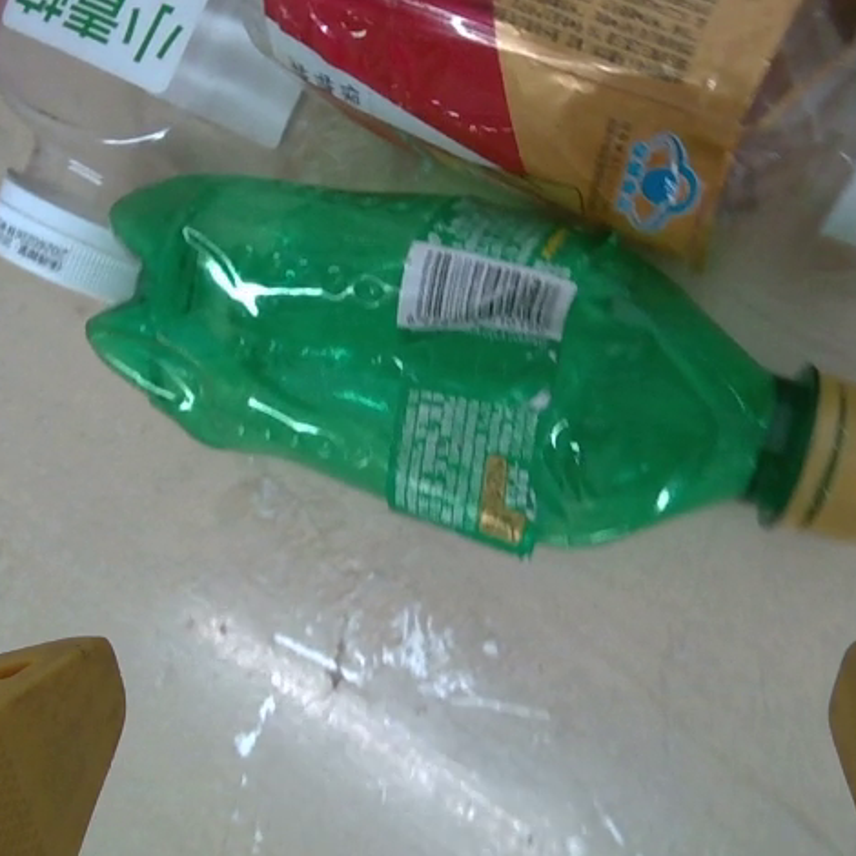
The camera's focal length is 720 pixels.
Q: Which of the crushed green bottle at 458,394 or the red-labelled bottle at 567,75 survives longer if the picture is cropped upward from its bottom?
A: the red-labelled bottle
Q: Which is nearer to bumping into the bottom border of the picture: the crushed green bottle at 458,394 or the red-labelled bottle at 567,75?
A: the crushed green bottle
